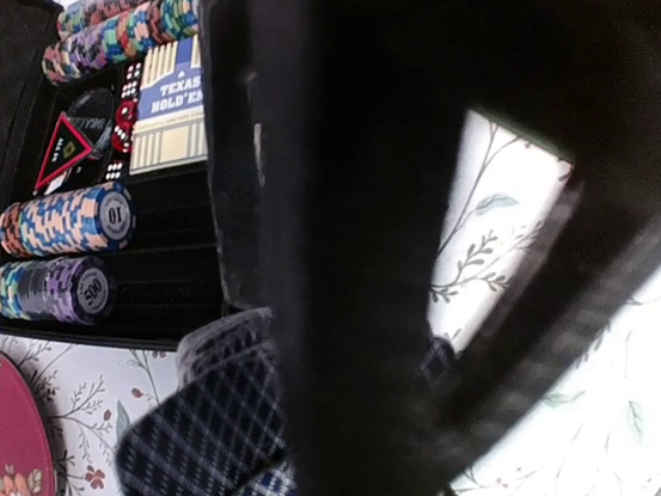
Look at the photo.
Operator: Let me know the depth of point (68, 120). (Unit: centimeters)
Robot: Somewhere near 24.6 centimetres.
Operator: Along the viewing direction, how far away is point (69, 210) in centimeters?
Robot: The depth is 19.8 centimetres.
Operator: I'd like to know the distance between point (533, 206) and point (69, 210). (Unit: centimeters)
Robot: Estimated: 25.2 centimetres.
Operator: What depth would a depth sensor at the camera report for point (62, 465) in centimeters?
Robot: 21.6 centimetres.
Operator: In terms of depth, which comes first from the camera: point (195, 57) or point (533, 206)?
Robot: The closer one is point (533, 206).
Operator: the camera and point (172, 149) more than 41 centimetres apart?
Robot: No
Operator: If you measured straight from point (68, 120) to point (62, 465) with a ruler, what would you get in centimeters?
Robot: My estimate is 25.1 centimetres.
